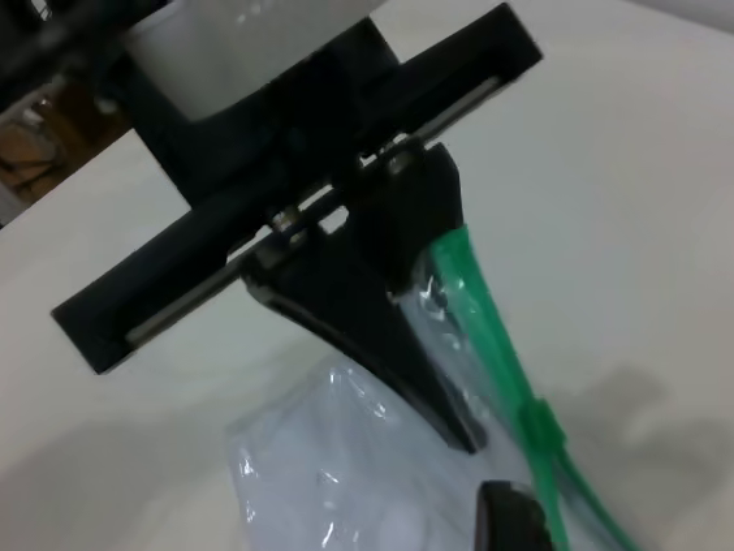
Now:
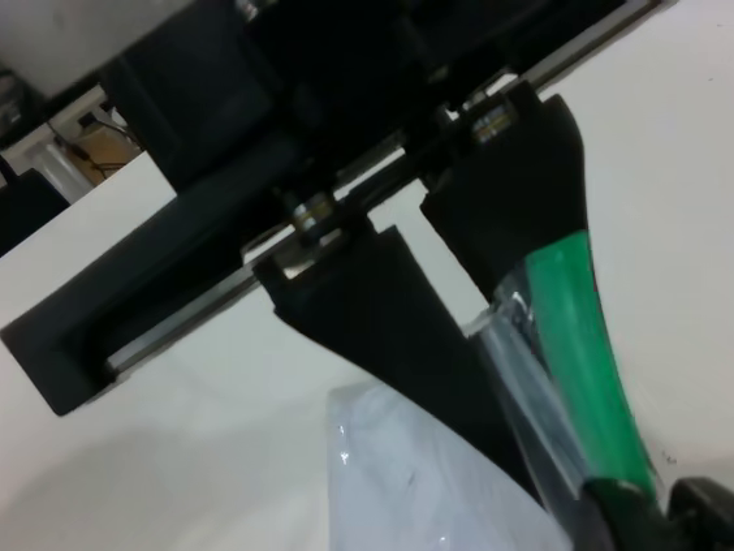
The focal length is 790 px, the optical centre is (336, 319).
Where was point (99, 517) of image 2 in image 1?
[60, 542]
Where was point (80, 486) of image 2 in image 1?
[37, 512]
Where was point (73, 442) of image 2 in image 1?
[27, 468]
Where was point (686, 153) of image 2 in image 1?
[589, 188]
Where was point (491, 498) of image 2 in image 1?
[430, 509]
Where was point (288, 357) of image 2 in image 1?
[236, 381]
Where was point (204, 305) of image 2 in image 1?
moved
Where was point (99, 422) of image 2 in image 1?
[52, 448]
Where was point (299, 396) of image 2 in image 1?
[250, 418]
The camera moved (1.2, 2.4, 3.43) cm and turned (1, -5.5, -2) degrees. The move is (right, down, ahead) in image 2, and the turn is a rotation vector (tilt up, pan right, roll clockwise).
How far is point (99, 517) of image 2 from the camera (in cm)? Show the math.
Match in image 1: (60, 542)
Lens distortion: small
Without the rotation = (60, 542) rotated by (-1, 5.5, 2) degrees = (134, 542)
Parallax in x = 134 - 99 = 35 px
Pixels from centre = 134 - 336 = -202 px
Depth = (focal length * move right - pixels from centre * move ahead) / parallax = (790 * 1.2 - (-202) * 3.43) / 35 = (948 - (-692.86)) / 35 = 1640.86 / 35 = 46.9 cm
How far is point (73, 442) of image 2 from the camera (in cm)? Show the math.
Match in image 1: (27, 468)
Lens distortion: small
Without the rotation = (27, 468) rotated by (-1, 5.5, 2) degrees = (106, 468)
Parallax in x = 106 - 73 = 33 px
Pixels from centre = 106 - 336 = -230 px
Depth = (focal length * move right - pixels from centre * move ahead) / parallax = (790 * 1.2 - (-230) * 3.43) / 33 = (948 - (-788.9)) / 33 = 1736.9 / 33 = 52.6 cm
